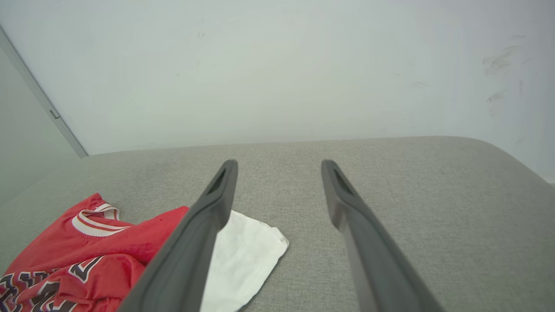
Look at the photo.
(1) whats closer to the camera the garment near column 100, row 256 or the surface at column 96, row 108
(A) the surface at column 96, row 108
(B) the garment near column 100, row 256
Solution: B
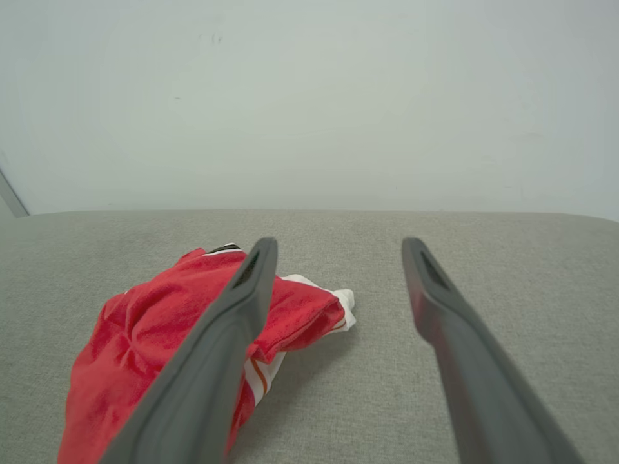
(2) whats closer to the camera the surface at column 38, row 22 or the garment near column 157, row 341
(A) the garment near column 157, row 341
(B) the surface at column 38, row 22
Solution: A
